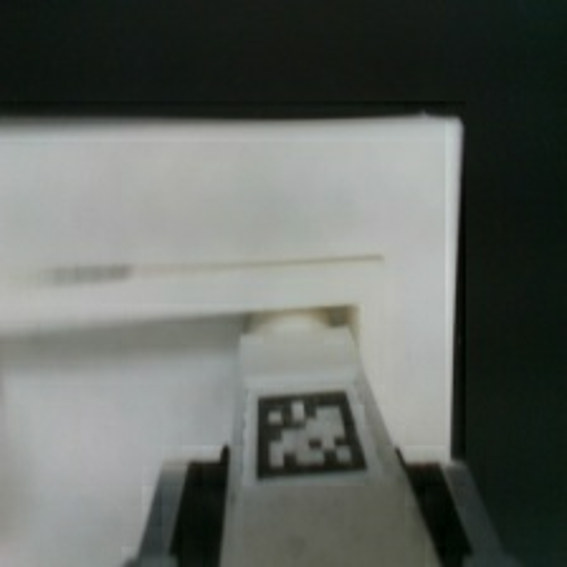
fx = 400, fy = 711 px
Query: Please tell me the depth of the spot at pixel [530, 46] as seen from the camera. Use inches.
Result: The z-distance from the camera to the spot at pixel [530, 46] is 5.2 in.
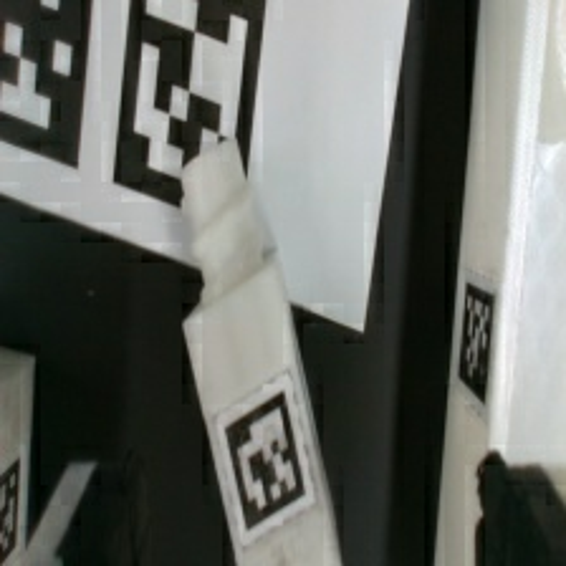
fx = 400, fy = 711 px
Query: Please tell me the depth of the spot at pixel [54, 97] as seen from the camera. Use inches.
Result: The z-distance from the camera to the spot at pixel [54, 97] is 5.7 in.
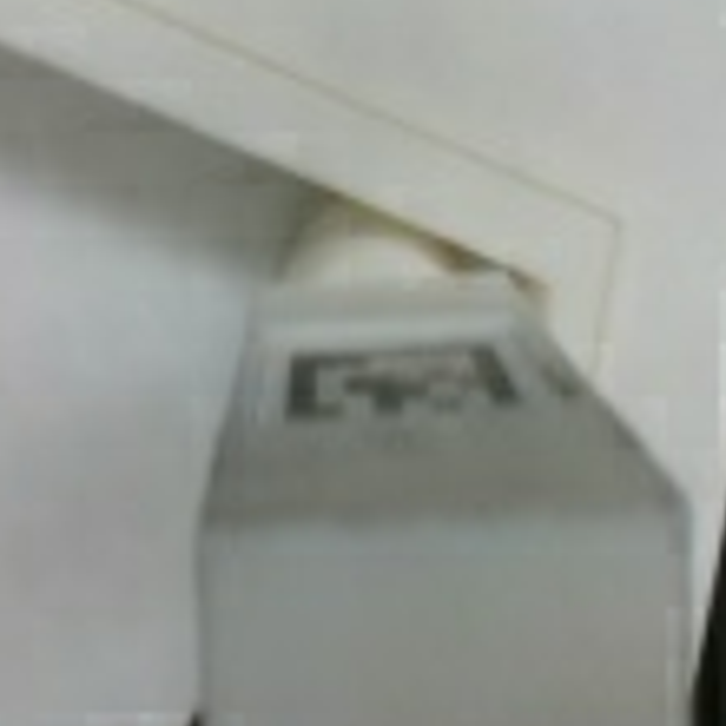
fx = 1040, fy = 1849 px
Query: Please tell me the depth of the spot at pixel [115, 630] as seen from the camera. Use inches.
Result: The z-distance from the camera to the spot at pixel [115, 630] is 6.7 in.
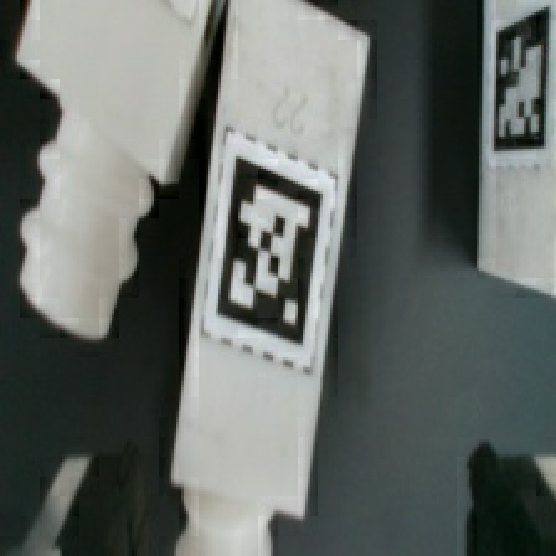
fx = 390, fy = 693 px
Query: Please tell me the depth of the spot at pixel [470, 232] as seen from the camera. Use inches.
Result: The z-distance from the camera to the spot at pixel [470, 232] is 5.0 in.
